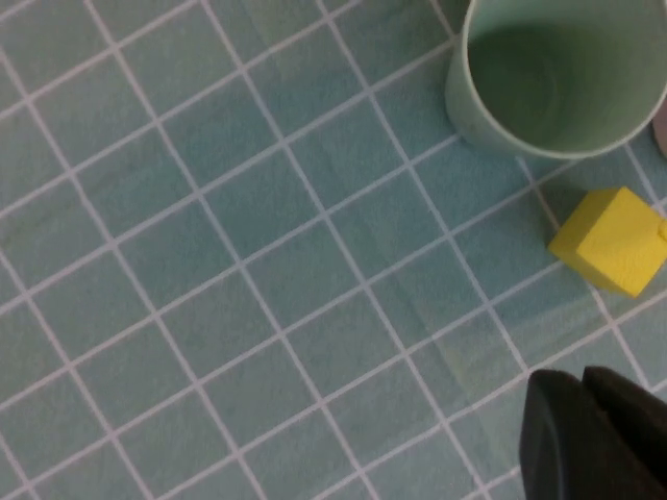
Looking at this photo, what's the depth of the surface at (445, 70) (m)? The camera sees the surface at (445, 70) at a depth of 0.317 metres.
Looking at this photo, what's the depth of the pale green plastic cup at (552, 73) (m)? The camera sees the pale green plastic cup at (552, 73) at a depth of 0.314 metres.
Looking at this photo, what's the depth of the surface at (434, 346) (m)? The camera sees the surface at (434, 346) at a depth of 0.316 metres.
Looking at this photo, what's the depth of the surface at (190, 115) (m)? The camera sees the surface at (190, 115) at a depth of 0.316 metres.
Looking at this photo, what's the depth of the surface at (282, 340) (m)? The camera sees the surface at (282, 340) at a depth of 0.315 metres.
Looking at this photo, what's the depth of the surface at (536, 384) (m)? The camera sees the surface at (536, 384) at a depth of 0.111 metres.
